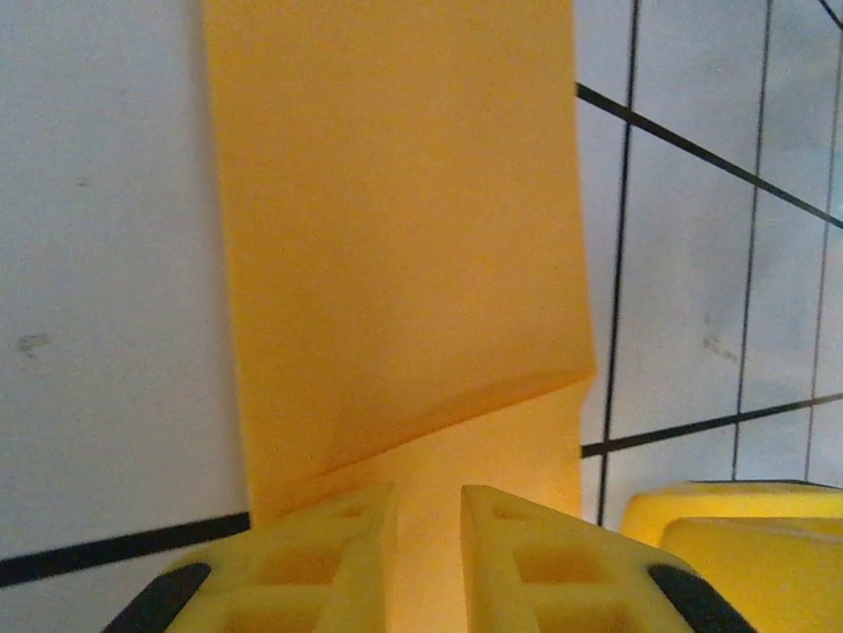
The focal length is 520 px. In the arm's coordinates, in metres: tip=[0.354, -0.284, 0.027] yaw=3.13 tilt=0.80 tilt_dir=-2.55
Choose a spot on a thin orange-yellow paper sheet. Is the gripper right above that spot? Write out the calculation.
Thin orange-yellow paper sheet: at (397, 139)
Going straight down, the gripper lands at: (376, 485)
Gap right in the image ≈ 0.004 m
Gap up in the image ≈ 0.070 m
Image right, in the arm's axes = (cos(yaw), sin(yaw)) = (cos(3.13), sin(3.13)) = (-1.000, 0.012)
Image up, in the arm's axes = (-sin(yaw), cos(yaw)) = (-0.012, -1.000)
Move = gap right × image right + gap up × image up = 0.004 × (-1.000, 0.012) + 0.070 × (-0.012, -1.000) = (-0.005, -0.070) m
New position = tip + move = (0.354, -0.284) + (-0.005, -0.070) = (0.349, -0.354) m
Distance to move = √((-0.005)² + (-0.070)²) = 0.070 m
Lined up (within 0.02 m)? 0.070 ≥ 0.02, so no
